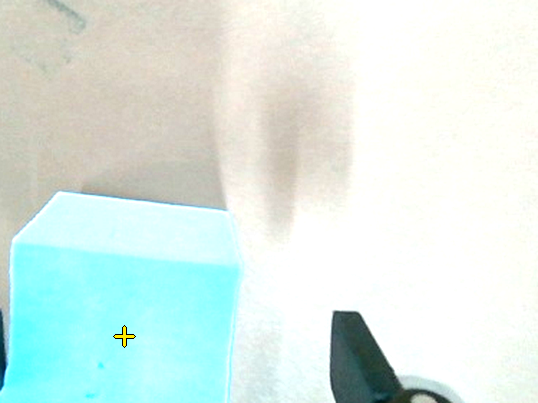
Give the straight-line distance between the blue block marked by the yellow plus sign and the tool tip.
Approximately 2.8 centimeters.
